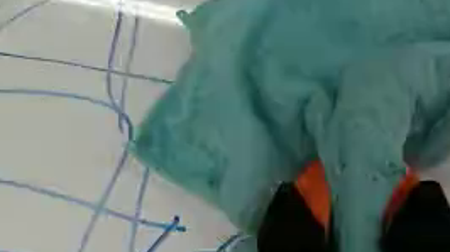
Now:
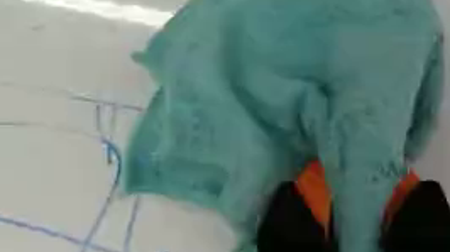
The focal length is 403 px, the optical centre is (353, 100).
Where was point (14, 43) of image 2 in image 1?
[25, 14]
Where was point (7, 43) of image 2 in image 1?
[19, 14]
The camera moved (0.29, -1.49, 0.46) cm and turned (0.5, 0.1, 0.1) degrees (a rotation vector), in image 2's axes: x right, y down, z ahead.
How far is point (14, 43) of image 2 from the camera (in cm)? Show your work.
Same point in image 1: (25, 14)
Lens distortion: small
Corrected for the turn = (25, 14) rotated by (-0.5, -0.1, -0.1) degrees = (24, 18)
Shift in y = 18 - 43 = -25 px
Pixels from centre = 18 - 100 = -82 px
Depth = (focal length · move down - pixels from centre · move ahead) / shift = (403 · (-1.49) - (-82) · 0.46) / (-25) = (-600.47 - (-37.72)) / (-25) = -562.75 / (-25) = 22.5 cm
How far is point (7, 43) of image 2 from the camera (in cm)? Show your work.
Same point in image 1: (19, 14)
Lens distortion: small
Corrected for the turn = (19, 14) rotated by (-0.5, -0.1, -0.1) degrees = (18, 18)
Shift in y = 18 - 43 = -25 px
Pixels from centre = 18 - 100 = -82 px
Depth = (focal length · move down - pixels from centre · move ahead) / shift = (403 · (-1.49) - (-82) · 0.46) / (-25) = (-600.47 - (-37.72)) / (-25) = -562.75 / (-25) = 22.5 cm
